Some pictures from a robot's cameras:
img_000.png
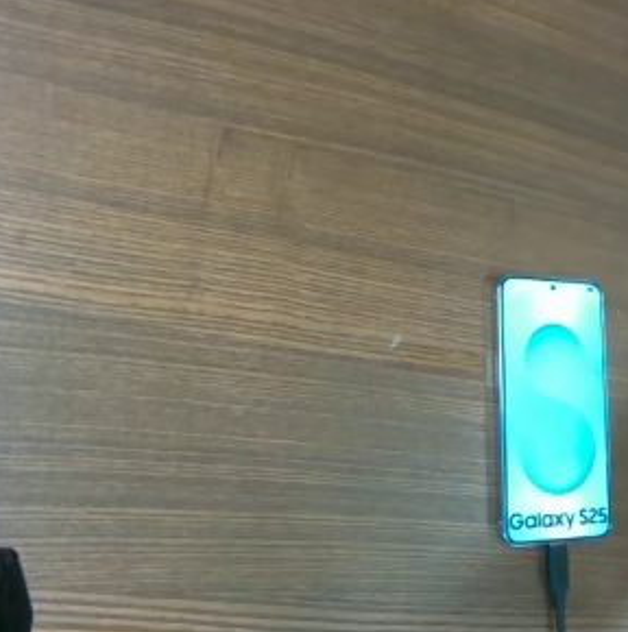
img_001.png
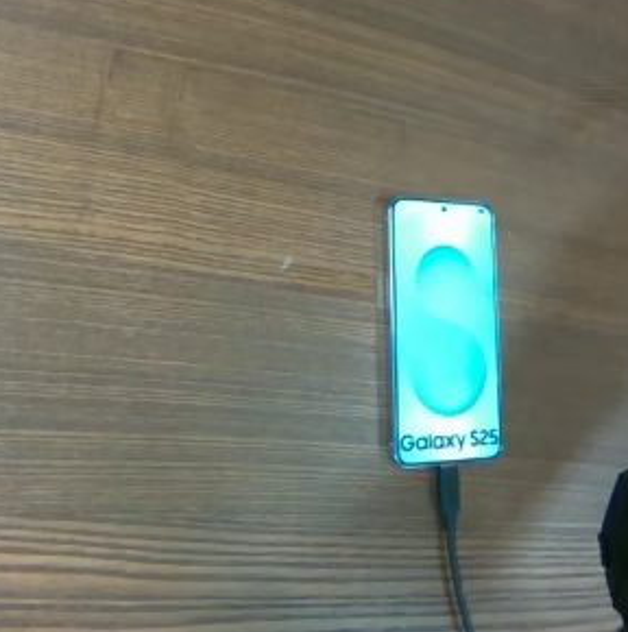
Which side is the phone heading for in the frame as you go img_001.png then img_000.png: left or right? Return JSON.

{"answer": "right"}

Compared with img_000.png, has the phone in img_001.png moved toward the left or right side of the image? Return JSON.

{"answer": "left"}

